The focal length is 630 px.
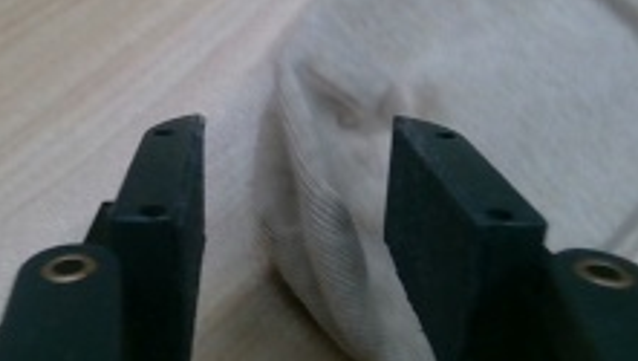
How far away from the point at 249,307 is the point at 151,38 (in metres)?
0.073

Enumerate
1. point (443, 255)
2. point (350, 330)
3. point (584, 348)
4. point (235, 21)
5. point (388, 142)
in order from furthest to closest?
point (235, 21) → point (388, 142) → point (350, 330) → point (443, 255) → point (584, 348)

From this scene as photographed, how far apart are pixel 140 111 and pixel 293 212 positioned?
1.91 inches

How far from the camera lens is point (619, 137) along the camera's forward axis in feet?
0.506

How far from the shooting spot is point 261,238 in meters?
0.135

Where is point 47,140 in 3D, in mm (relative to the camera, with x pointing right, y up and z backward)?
(-64, 9, -140)

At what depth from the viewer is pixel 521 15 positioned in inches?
6.54

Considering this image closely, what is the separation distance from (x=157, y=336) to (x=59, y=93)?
0.091 metres

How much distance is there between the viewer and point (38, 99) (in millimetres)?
145

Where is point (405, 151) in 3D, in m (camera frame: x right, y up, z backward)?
(0.013, 0.004, -0.096)

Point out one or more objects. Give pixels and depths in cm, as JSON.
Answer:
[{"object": "beige sock", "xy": [549, 47], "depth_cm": 16.2}]

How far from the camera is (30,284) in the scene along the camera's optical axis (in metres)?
0.064

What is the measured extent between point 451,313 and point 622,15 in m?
0.128

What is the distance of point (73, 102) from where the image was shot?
14.6 cm

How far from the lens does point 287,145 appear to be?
0.134m

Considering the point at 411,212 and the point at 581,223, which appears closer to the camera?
the point at 411,212

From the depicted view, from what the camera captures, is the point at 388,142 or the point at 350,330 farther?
the point at 388,142

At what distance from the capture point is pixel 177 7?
0.532ft
